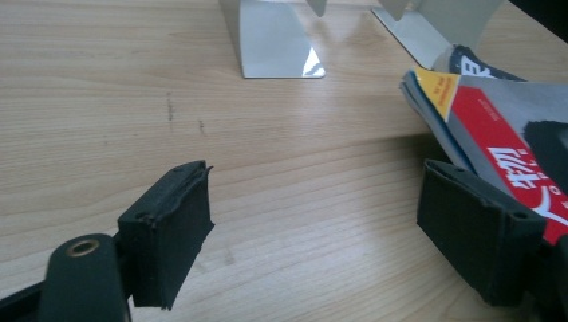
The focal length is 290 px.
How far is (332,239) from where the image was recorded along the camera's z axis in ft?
0.626

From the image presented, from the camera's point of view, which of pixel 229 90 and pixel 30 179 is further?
pixel 229 90

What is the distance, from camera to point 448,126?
190 mm

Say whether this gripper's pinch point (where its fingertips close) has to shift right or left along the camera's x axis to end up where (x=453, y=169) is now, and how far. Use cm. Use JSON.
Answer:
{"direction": "right", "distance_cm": 4.0}

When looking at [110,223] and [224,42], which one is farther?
[224,42]

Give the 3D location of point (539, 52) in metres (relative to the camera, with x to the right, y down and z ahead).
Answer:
(0.392, -0.166, 0.444)

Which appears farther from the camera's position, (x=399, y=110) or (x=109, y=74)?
(x=399, y=110)

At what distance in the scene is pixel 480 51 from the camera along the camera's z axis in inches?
15.83

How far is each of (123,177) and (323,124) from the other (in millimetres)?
157

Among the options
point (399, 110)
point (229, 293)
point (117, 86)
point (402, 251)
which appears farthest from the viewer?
point (399, 110)

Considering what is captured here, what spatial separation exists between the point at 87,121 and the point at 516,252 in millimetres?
237

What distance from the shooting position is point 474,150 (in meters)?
0.179

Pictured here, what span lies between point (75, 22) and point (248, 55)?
0.502 feet

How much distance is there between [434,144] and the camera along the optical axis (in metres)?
0.267

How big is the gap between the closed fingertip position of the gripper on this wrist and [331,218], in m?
0.094

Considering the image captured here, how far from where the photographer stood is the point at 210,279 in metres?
0.161

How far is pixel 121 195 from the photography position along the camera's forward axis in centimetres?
17.6

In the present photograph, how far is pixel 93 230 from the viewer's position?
0.162 metres

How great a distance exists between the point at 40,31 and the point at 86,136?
0.122 meters

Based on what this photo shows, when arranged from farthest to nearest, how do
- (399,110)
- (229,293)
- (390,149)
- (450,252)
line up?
1. (399,110)
2. (390,149)
3. (229,293)
4. (450,252)

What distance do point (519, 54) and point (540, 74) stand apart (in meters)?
0.045

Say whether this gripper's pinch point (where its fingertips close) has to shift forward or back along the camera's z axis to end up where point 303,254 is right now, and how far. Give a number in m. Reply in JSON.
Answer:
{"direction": "forward", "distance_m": 0.067}

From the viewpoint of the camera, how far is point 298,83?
0.896ft

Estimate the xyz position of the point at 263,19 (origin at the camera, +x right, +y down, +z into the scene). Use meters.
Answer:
(-0.024, -0.156, 0.320)

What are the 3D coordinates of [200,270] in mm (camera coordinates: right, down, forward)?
(-47, 61, 162)

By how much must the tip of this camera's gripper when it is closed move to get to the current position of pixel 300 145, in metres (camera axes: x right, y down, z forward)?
(0.003, -0.020, 0.117)

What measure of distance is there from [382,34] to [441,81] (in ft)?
0.605
